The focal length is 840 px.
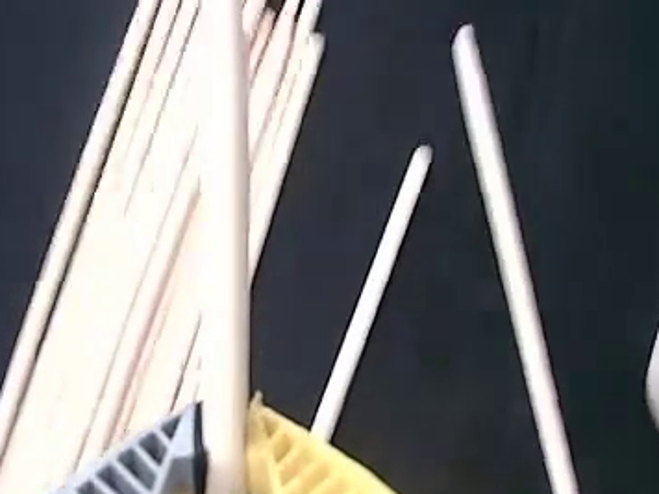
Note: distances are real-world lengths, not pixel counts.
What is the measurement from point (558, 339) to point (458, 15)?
106 mm

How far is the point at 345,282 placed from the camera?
258 mm

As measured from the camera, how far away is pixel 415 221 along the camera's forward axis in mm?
261

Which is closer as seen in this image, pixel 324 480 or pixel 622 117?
pixel 324 480

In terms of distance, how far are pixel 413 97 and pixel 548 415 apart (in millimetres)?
105

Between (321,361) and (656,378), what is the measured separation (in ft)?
0.305

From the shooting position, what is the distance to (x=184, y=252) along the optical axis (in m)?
0.265

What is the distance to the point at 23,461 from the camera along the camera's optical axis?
25.3cm

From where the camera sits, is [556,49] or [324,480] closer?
[324,480]

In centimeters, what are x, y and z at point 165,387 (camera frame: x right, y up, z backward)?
(-5.0, -4.3, -25.4)

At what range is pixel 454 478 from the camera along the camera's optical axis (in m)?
0.241

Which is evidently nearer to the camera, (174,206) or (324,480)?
(324,480)

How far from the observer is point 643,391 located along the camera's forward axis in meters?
0.243

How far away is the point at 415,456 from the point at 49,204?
5.61 inches

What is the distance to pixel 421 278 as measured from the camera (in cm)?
25.6

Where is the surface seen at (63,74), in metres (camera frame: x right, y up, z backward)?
(-0.090, 0.058, -0.283)

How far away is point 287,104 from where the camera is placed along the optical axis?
0.897 feet

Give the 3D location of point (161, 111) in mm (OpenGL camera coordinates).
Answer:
(-55, 45, -278)

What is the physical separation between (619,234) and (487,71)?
6.3 centimetres

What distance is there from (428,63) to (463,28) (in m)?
0.015

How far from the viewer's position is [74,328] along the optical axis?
0.262 metres
